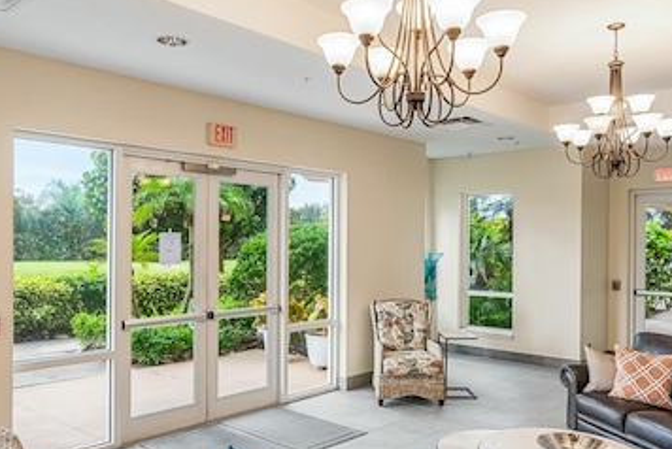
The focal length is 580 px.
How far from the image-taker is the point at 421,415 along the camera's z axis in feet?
16.8

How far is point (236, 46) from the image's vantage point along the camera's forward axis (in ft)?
11.6

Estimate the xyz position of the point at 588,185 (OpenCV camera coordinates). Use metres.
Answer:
(3.02, -0.46, 7.07)

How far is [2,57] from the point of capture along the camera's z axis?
11.9 ft

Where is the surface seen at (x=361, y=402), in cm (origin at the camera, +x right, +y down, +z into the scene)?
(24, 172, 554)

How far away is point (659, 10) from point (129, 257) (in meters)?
3.99

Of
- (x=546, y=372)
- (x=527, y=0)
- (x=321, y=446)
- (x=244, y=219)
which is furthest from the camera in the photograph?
(x=546, y=372)

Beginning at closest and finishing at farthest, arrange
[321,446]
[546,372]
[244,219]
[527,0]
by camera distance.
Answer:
1. [527,0]
2. [321,446]
3. [244,219]
4. [546,372]

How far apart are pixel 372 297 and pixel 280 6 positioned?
3.59m

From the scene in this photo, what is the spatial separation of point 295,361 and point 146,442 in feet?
5.72

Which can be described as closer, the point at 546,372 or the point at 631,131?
the point at 631,131

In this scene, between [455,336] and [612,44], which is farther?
[455,336]

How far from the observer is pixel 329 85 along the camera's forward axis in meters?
4.43

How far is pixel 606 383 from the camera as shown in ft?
14.2

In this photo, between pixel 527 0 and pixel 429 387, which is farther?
pixel 429 387

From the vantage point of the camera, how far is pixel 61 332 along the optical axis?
401 centimetres

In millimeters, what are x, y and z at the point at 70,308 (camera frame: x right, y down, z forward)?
(-1888, 601, 4080)

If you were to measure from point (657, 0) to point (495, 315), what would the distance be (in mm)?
4897

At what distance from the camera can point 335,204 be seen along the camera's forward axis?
19.9ft

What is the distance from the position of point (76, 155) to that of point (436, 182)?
5345 mm

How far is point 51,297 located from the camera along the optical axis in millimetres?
3979

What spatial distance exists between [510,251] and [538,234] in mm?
487

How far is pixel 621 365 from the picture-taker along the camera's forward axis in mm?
4263
